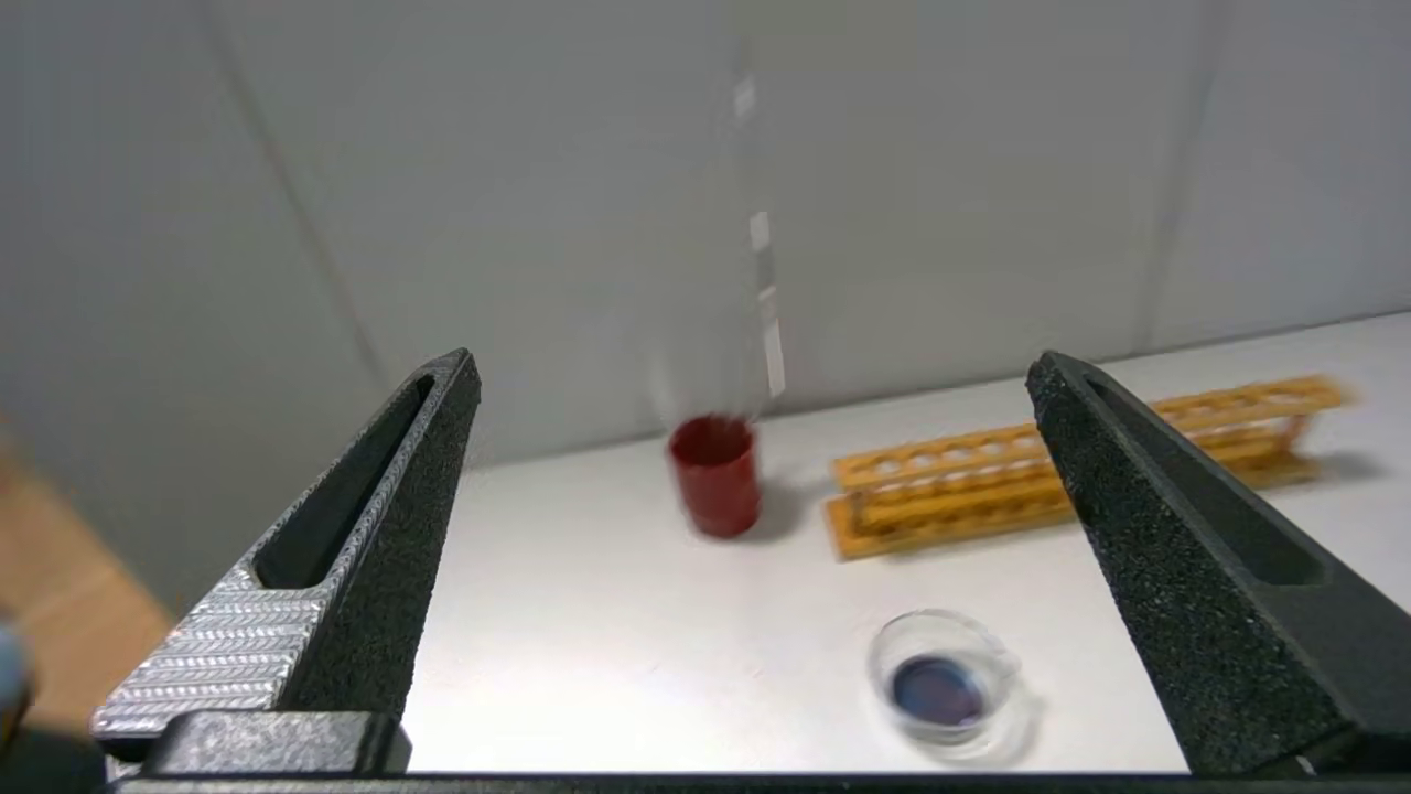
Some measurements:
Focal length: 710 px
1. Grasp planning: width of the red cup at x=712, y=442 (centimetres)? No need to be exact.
around 7 centimetres
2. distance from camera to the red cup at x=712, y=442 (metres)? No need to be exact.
around 0.67 metres
